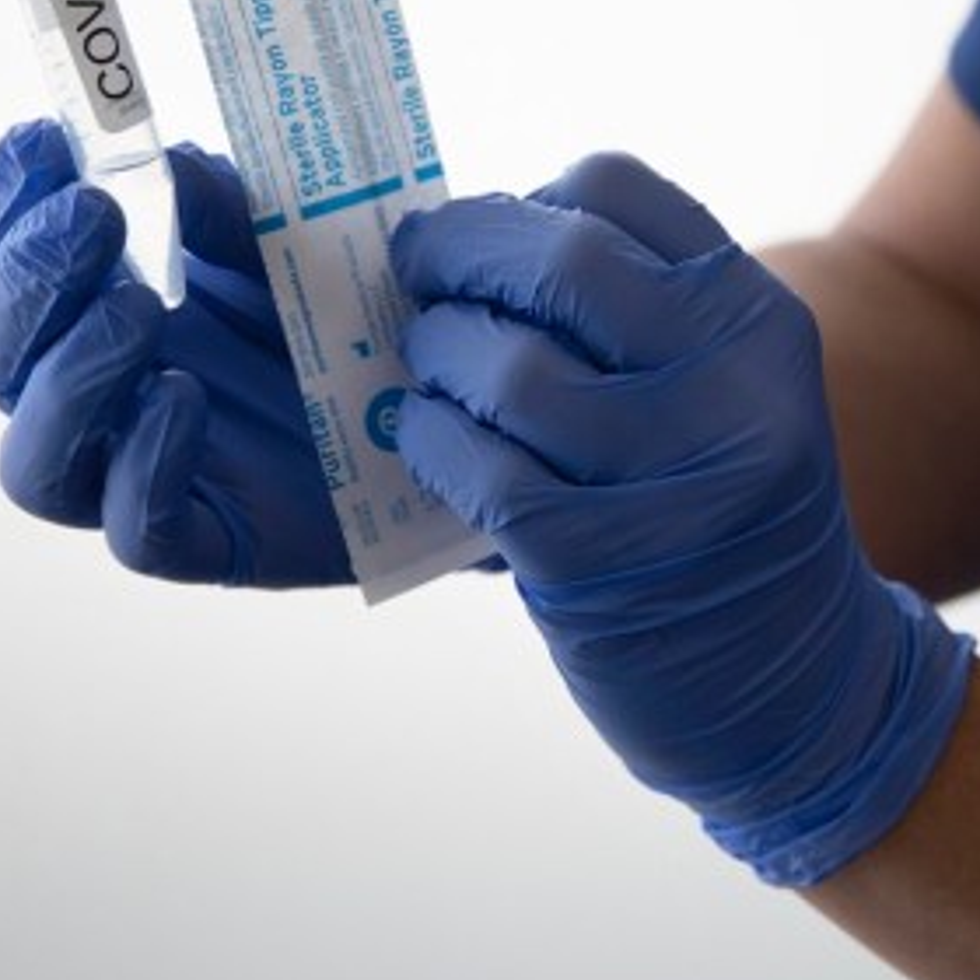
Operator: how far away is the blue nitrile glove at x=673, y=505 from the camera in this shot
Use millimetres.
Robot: It's 530 millimetres away.
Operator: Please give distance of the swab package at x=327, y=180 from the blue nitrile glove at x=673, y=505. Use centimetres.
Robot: Around 9.0 centimetres, point to point.
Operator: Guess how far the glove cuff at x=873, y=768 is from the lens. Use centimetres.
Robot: I'd estimate 55.9 centimetres.
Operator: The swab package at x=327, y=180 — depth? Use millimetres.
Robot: That's 524 millimetres.
